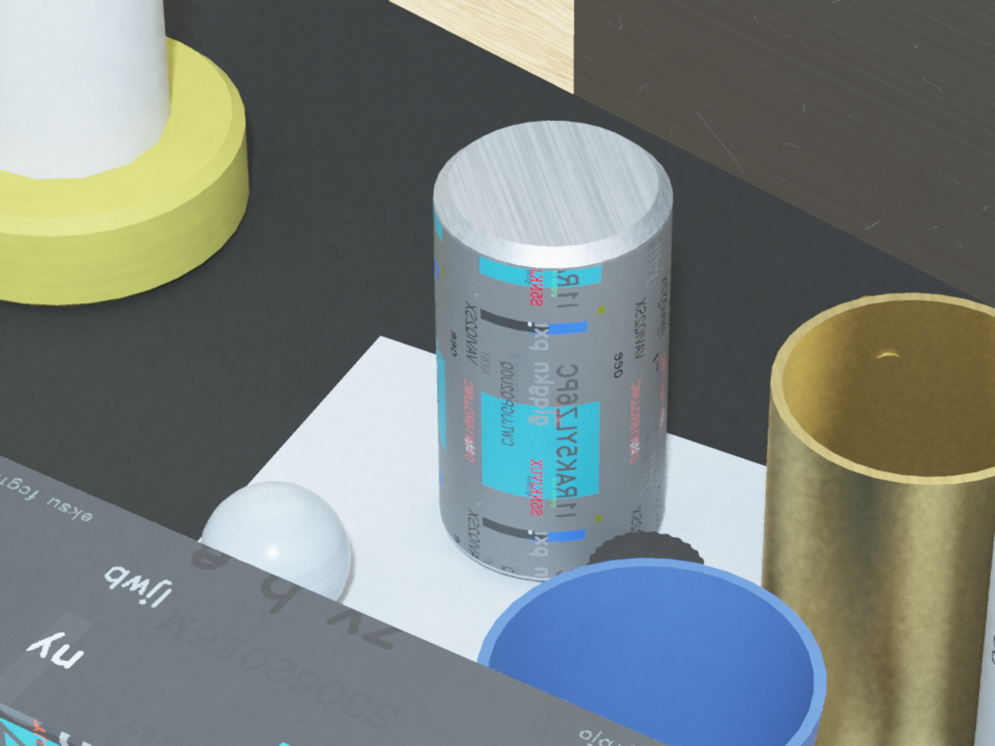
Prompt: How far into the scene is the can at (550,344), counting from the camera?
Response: 111.0 cm

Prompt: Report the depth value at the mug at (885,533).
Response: 104.3 cm

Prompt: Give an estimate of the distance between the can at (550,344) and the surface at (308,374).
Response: 15.5 cm

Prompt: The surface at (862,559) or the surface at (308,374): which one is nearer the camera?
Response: the surface at (862,559)

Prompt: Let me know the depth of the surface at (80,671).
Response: 73.0 cm

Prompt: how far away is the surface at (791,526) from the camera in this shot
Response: 106.5 cm

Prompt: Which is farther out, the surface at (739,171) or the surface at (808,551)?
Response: the surface at (739,171)

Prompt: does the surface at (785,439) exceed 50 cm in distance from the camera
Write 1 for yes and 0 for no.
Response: 1

